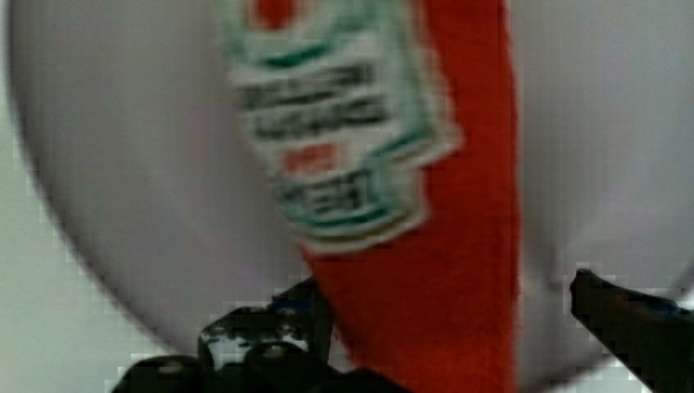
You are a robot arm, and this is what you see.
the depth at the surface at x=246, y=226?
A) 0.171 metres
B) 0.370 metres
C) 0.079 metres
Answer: A
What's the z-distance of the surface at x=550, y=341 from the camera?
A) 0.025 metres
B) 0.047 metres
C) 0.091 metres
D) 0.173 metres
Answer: D
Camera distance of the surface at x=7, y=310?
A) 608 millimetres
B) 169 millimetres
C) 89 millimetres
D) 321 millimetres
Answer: B
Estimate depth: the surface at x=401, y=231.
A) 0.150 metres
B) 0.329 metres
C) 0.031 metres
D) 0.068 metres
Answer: A
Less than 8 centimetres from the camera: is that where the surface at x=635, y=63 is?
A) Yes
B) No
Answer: B
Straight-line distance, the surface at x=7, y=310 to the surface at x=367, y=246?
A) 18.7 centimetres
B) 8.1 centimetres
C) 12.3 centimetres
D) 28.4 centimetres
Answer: C
